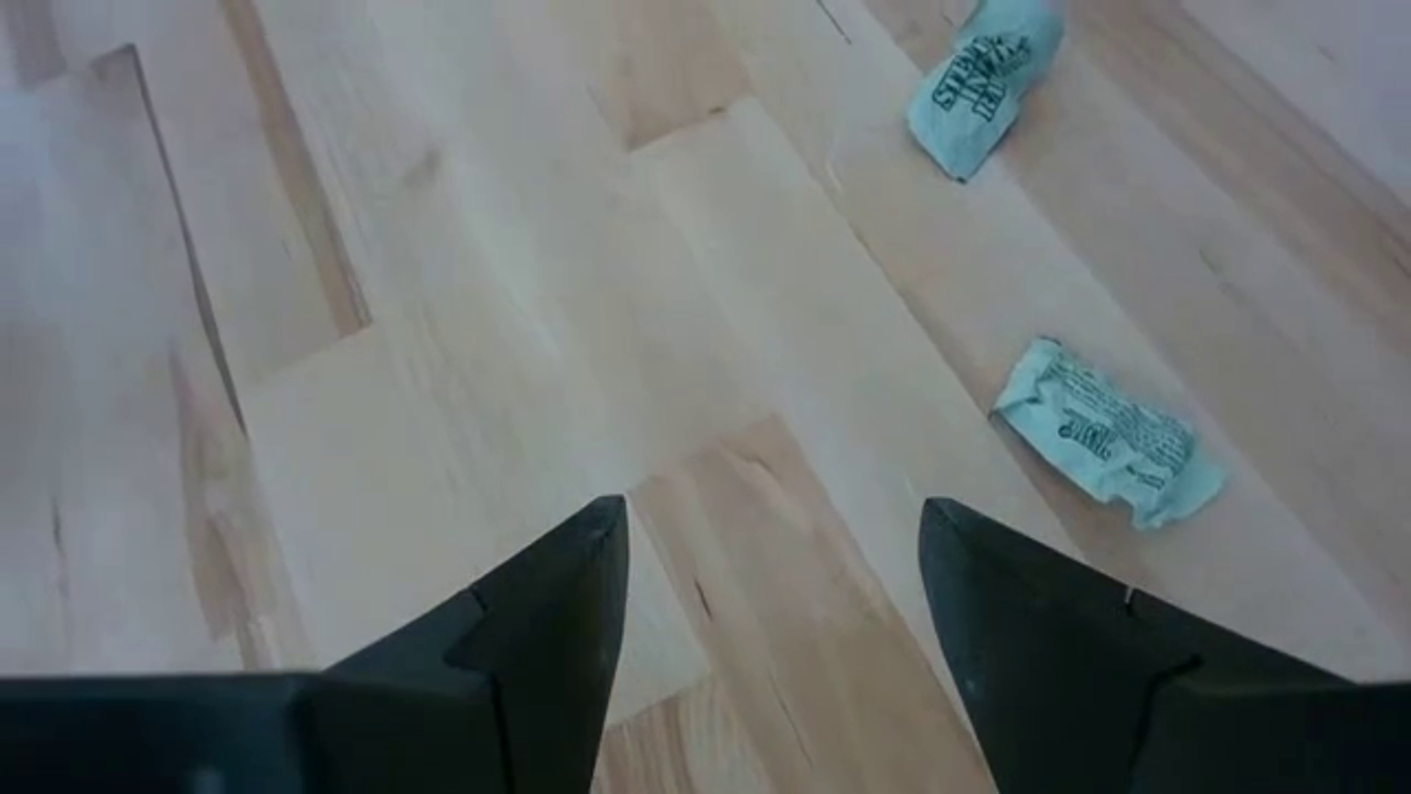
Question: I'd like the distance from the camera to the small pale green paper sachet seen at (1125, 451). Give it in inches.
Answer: About 6.4 inches from the camera.

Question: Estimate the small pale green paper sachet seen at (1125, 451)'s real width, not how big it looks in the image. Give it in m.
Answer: My estimate is 0.023 metres.

